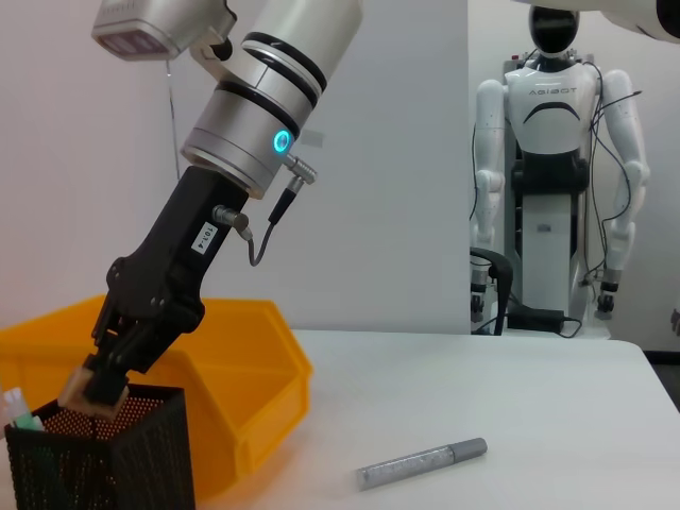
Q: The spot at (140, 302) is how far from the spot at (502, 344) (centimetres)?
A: 51.4 centimetres.
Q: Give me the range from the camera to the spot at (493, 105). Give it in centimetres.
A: 231.0 centimetres.
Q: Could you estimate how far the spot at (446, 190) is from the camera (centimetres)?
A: 83.3 centimetres.
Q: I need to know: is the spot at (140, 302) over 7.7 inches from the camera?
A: Yes.
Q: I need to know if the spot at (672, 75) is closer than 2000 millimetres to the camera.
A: No.
